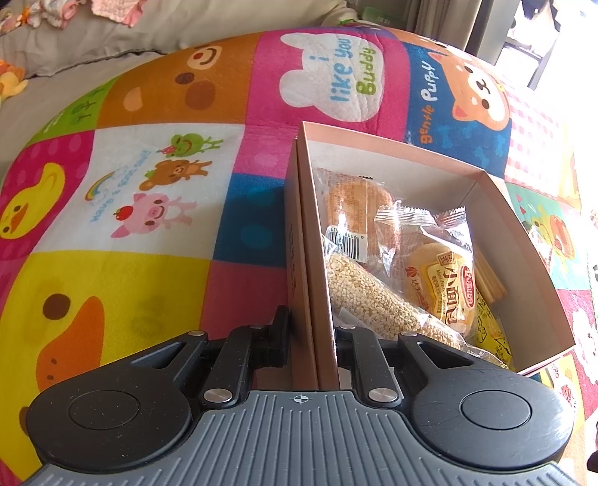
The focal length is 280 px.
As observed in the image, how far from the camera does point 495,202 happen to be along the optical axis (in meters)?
0.218

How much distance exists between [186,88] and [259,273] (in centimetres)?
24.5

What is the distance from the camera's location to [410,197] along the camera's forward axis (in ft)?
0.807

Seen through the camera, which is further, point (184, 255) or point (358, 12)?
point (358, 12)

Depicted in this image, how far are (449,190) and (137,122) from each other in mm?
354

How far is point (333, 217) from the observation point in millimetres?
183

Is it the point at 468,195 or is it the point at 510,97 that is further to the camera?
the point at 510,97

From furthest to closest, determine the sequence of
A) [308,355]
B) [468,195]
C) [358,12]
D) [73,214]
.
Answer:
[358,12] → [468,195] → [73,214] → [308,355]

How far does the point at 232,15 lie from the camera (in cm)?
63.8

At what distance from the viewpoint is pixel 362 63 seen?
29.0cm

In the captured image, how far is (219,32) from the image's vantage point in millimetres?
678

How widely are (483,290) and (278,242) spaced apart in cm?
17.4

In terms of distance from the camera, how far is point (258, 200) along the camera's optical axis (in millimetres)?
228

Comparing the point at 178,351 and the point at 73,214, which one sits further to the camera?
the point at 73,214

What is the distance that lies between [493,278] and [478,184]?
101mm

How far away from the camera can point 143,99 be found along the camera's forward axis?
26.3cm

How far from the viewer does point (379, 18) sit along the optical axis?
66.6 cm

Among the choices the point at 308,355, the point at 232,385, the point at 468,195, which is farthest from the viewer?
the point at 468,195

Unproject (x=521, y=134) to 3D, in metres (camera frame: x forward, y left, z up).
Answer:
(0.333, -0.373, 0.191)

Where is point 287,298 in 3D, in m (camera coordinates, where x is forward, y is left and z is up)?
(0.176, 0.009, -0.033)

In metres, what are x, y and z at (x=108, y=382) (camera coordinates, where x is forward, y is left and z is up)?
(0.055, 0.051, -0.036)

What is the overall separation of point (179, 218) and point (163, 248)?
30 mm

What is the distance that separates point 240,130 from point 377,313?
255 mm
